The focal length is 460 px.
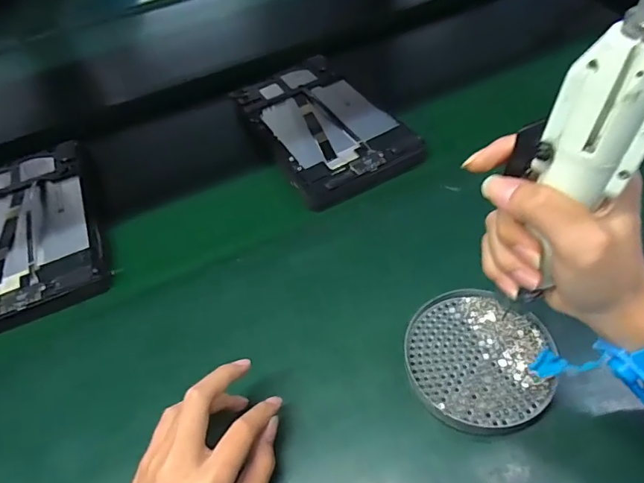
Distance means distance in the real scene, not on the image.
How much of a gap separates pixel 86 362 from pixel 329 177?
29.9cm

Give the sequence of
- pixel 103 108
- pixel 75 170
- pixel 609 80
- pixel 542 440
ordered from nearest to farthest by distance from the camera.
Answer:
1. pixel 609 80
2. pixel 542 440
3. pixel 75 170
4. pixel 103 108

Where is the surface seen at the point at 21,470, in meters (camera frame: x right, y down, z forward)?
(-0.237, 0.181, 0.359)

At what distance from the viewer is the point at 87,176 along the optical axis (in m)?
0.564

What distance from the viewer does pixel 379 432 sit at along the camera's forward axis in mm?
358

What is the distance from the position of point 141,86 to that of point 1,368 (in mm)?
1134

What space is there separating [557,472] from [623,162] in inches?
9.19

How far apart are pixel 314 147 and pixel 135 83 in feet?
3.354

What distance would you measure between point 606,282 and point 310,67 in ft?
1.748

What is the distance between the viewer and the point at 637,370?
26.0cm

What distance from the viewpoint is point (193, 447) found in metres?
0.285

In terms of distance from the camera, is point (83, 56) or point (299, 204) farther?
point (83, 56)

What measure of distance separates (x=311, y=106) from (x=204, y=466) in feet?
1.458

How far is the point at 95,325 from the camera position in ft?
1.390

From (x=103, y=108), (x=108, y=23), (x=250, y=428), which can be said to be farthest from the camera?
(x=103, y=108)

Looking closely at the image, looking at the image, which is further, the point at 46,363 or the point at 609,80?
the point at 46,363

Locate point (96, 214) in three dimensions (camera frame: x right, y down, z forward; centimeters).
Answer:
(-26.4, -3.2, 53.4)

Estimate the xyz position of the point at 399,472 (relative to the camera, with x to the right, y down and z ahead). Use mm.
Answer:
(57, 170, 337)

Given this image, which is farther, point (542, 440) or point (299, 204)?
point (299, 204)

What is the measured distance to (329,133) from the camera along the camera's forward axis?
553 millimetres

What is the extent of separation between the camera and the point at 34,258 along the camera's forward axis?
0.472 meters

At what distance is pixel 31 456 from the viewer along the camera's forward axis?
361mm

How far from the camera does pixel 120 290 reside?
45.6cm
